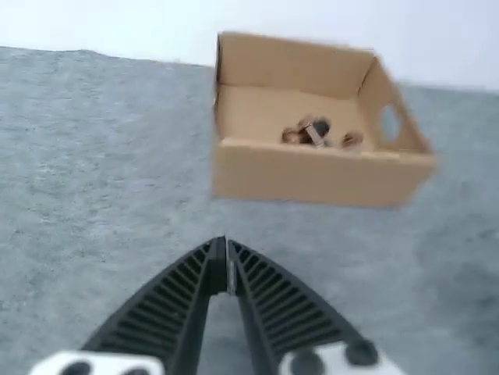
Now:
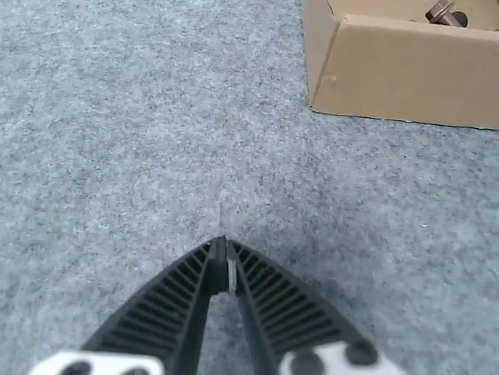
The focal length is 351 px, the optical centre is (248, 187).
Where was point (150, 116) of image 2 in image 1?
[89, 219]
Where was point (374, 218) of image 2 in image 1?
hidden
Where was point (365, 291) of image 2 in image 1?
hidden
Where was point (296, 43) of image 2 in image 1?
[205, 149]
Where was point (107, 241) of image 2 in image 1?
[57, 326]
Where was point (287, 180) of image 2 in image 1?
hidden
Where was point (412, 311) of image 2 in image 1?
hidden
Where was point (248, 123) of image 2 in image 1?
[168, 217]
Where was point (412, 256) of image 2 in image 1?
hidden
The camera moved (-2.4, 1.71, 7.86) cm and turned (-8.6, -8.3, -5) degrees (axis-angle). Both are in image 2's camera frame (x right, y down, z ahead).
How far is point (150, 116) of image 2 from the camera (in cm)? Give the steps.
In image 1: (89, 219)
Lens distortion: small
Without the rotation = (89, 219) rotated by (8.6, 8.3, 5) degrees = (147, 155)
Shift in y = 155 - 116 = 39 px
Pixels from centre = 155 - 187 = -32 px
Depth = (focal length * move down - pixels from centre * move ahead) / shift = (351 * 1.71 - (-32) * 7.86) / 39 = (600.21 - (-251.52)) / 39 = 851.73 / 39 = 21.8 cm
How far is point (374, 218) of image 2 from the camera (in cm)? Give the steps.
In image 1: hidden, so can't triangulate
Depth by eye ≈ 20.1 cm
